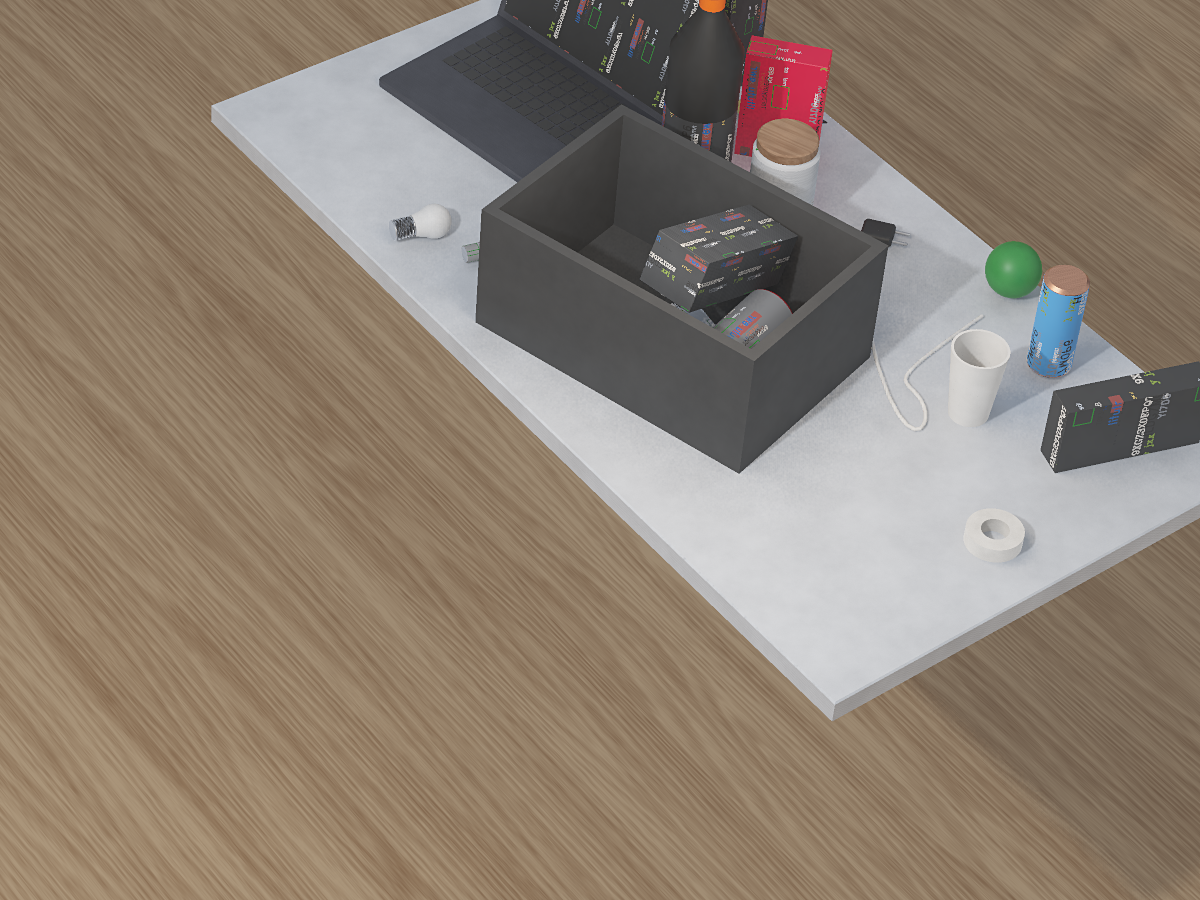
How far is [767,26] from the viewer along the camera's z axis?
5.61 meters

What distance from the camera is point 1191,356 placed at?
506.9 cm

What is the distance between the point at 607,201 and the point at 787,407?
0.39m

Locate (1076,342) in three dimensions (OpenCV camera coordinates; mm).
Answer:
(550, -124, 3838)

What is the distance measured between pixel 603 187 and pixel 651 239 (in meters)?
0.09

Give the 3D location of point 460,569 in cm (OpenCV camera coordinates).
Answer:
(-19.4, 16.7, 463.9)

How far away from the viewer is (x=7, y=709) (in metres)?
4.40

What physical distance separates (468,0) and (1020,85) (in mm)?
935

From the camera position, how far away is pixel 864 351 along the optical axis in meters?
3.84

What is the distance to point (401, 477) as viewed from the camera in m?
4.76

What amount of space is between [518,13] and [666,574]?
33.81 inches

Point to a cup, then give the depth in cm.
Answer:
(975, 375), 372.5 cm

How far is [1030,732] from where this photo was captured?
14.730ft

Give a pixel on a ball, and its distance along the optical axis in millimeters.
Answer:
(1013,269), 3912 millimeters

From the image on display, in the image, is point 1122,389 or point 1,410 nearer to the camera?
point 1122,389

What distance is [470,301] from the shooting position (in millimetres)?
3890

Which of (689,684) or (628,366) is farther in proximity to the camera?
(689,684)

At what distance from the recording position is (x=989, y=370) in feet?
12.20

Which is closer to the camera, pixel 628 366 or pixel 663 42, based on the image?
pixel 628 366
